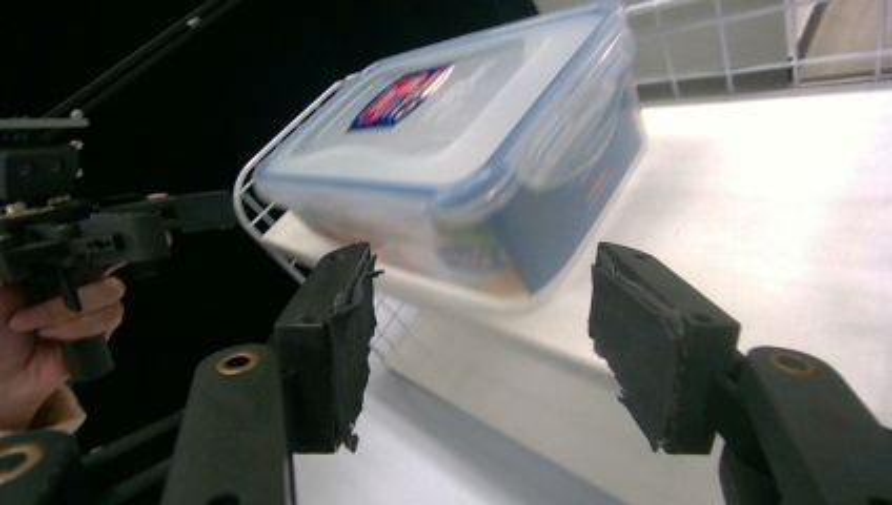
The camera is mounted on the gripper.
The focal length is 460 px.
Checking: how far is the large container seen at [457, 163] from my camera right now, in millimetres? Answer in a sentence.
From where the picture was taken, the large container seen at [457, 163] is about 149 millimetres away.
Hey, how wide's the large container seen at [457, 163], in millimetres? Answer in a sentence.
The large container seen at [457, 163] is roughly 180 millimetres across.
